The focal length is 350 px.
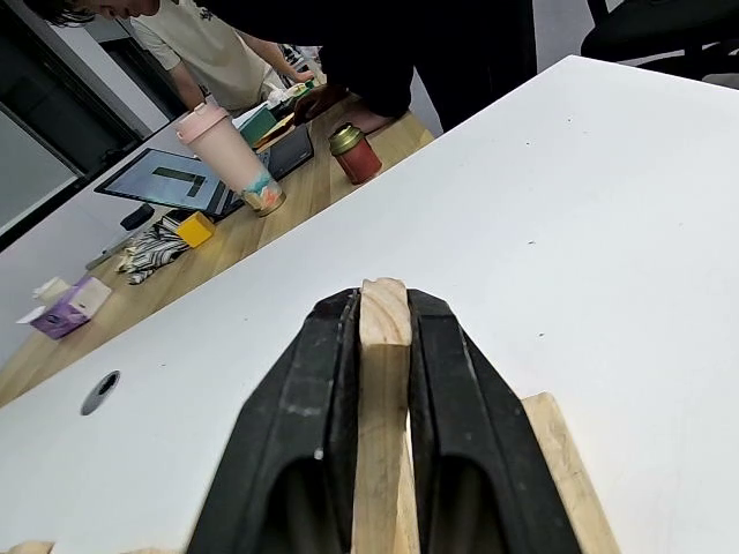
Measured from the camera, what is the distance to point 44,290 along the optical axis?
2.379ft

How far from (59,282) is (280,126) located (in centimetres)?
63.1

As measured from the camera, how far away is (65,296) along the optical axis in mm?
717

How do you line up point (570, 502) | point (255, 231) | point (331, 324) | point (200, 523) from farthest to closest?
point (255, 231) > point (570, 502) > point (331, 324) > point (200, 523)

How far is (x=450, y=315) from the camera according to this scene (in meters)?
0.077

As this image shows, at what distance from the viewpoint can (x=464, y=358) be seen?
6.6 centimetres

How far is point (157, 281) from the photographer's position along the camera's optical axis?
25.79 inches

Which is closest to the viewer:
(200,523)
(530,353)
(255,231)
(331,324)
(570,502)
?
(200,523)

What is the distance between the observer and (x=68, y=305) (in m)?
0.708

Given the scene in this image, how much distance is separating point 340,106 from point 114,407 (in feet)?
2.392

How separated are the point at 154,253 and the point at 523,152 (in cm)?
70.4

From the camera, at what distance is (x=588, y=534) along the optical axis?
4.50 inches

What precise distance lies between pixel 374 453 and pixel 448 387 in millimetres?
42

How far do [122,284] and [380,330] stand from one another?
2.936 feet

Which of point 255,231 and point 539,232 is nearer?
point 539,232

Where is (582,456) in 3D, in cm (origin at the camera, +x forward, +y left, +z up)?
(13.3, -7.8, -6.4)

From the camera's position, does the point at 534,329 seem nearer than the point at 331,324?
No

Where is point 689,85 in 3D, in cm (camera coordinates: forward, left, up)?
(24.0, -21.8, 14.1)

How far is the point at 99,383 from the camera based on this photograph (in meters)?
0.391

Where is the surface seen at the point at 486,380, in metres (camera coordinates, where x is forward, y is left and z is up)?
(0.063, -0.020, -0.017)

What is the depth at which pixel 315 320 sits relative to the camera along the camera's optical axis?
0.245ft

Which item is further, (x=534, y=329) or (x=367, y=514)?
(x=534, y=329)

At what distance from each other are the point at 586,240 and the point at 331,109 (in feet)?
2.559
